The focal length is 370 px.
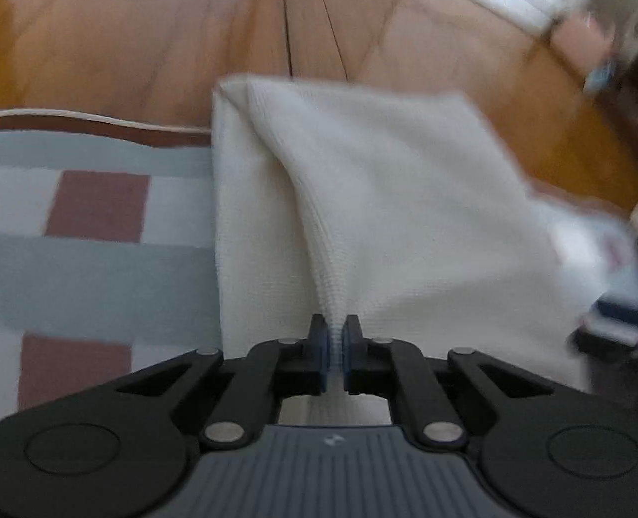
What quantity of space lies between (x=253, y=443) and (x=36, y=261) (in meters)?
0.209

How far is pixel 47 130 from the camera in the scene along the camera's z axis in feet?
0.749

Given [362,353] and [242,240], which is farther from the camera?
[242,240]

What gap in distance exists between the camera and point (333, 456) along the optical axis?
0.061 meters

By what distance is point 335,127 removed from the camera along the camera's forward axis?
0.247 metres

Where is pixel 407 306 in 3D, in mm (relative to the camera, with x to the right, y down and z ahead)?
(47, 25, 195)

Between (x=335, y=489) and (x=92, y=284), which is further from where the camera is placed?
(x=92, y=284)

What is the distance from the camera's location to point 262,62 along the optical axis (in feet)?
1.139

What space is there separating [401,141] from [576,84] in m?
1.064

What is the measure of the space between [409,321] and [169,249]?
14.9cm

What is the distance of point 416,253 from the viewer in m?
0.214

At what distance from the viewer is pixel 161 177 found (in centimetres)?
24.1

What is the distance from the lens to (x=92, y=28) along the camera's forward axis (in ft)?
0.995

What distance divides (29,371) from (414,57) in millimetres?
563

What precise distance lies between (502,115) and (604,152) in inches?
15.86

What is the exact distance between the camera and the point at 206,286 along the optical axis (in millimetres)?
216

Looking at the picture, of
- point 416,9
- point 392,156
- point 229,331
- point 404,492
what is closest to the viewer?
point 404,492

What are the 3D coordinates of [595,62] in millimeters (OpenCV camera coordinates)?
(1026, -741, 951)

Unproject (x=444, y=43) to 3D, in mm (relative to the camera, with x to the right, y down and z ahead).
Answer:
(217, -381, 548)

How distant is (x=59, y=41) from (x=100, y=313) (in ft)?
1.076

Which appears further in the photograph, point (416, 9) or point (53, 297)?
point (416, 9)

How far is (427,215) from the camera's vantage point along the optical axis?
23.3 cm

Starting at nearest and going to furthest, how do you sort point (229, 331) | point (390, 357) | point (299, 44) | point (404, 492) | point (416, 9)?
point (404, 492), point (390, 357), point (229, 331), point (299, 44), point (416, 9)
